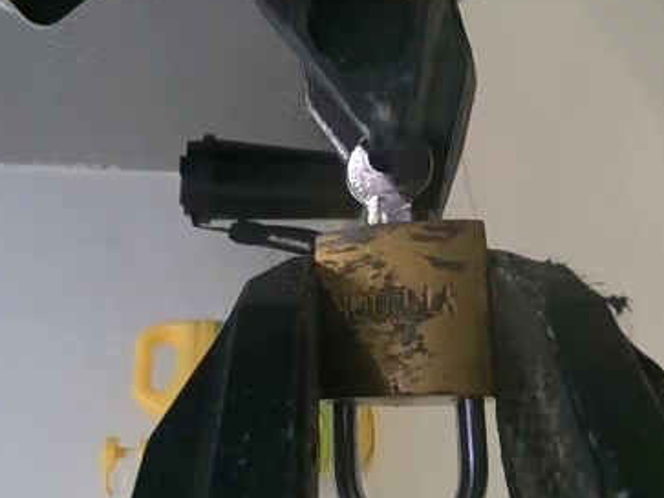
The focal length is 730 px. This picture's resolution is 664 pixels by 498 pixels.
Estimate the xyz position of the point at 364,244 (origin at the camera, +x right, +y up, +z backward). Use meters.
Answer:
(0.004, 0.001, -0.095)

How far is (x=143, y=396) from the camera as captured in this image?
2.489 feet

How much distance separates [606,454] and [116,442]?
741 mm

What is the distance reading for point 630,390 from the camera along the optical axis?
66 mm

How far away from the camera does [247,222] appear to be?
781 mm

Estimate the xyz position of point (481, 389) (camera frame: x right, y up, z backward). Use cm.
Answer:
(1.9, -1.8, -9.1)

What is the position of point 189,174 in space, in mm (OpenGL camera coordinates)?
(-145, 75, -732)

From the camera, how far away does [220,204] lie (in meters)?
0.746

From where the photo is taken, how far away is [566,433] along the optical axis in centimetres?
6.7

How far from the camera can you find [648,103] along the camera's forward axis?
29.1cm

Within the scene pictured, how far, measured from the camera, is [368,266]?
0.094 meters

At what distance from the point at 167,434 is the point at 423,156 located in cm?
5.3

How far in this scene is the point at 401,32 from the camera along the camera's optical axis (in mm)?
96

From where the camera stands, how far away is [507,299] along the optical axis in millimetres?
89

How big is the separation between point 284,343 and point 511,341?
28 millimetres

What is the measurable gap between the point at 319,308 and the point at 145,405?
2.322ft
